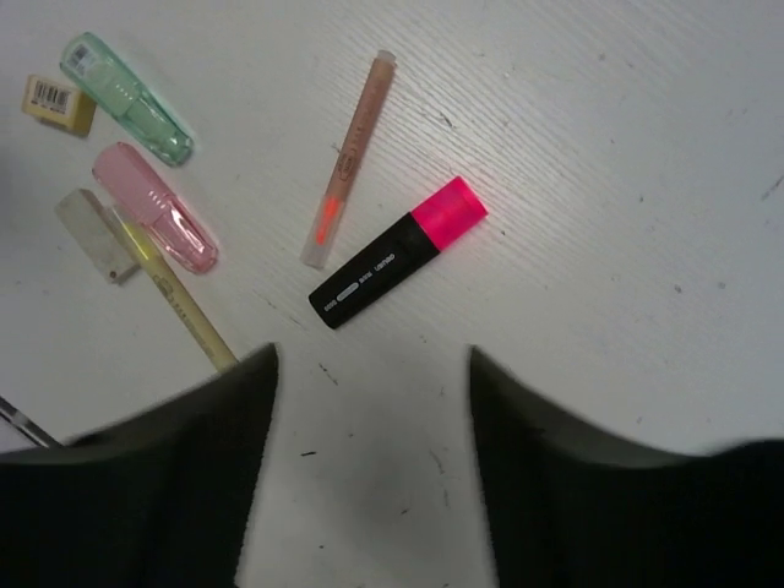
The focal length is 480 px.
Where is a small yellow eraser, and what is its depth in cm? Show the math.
Pixel: (58, 104)
Edges: (52, 123), (65, 86)
Size in the image = √((65 - 52)² + (123 - 86)²) = 39 px
True size ≈ 2.2 cm
Depth = focal length · true size / size in the image = 480 · 2.2 / 39 = 27.1 cm
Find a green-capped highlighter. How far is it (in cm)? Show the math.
Pixel: (91, 64)
Edges: (69, 44), (188, 155)
Size in the image = √((188 - 69)² + (155 - 44)²) = 163 px
True size ≈ 8.7 cm
Depth = focal length · true size / size in the image = 480 · 8.7 / 163 = 25.6 cm
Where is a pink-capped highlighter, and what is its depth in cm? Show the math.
Pixel: (120, 170)
Edges: (103, 151), (210, 267)
Size in the image = √((210 - 103)² + (267 - 151)²) = 158 px
True size ≈ 8.7 cm
Depth = focal length · true size / size in the image = 480 · 8.7 / 158 = 26.4 cm
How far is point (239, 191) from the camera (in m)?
0.27
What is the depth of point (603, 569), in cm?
6.1
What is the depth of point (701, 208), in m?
0.25
